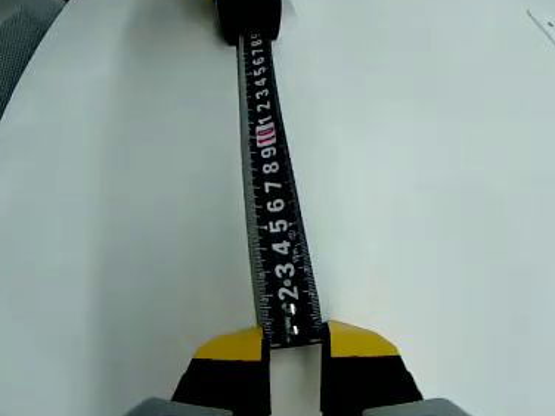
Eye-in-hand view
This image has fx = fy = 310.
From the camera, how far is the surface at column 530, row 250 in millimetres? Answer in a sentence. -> The distance between the camera and the surface at column 530, row 250 comes out to 131 millimetres.
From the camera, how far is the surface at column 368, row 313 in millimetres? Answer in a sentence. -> From the lens, the surface at column 368, row 313 is about 131 millimetres away.
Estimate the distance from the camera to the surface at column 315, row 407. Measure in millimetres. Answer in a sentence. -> In this image, the depth of the surface at column 315, row 407 is roughly 117 millimetres.
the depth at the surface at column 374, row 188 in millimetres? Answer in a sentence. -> From the lens, the surface at column 374, row 188 is about 153 millimetres away.
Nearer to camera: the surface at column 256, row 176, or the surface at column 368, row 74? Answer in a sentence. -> Out of the surface at column 256, row 176 and the surface at column 368, row 74, closest to the camera is the surface at column 256, row 176.
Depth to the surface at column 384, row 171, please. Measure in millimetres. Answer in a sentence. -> The surface at column 384, row 171 is at a depth of 156 millimetres.
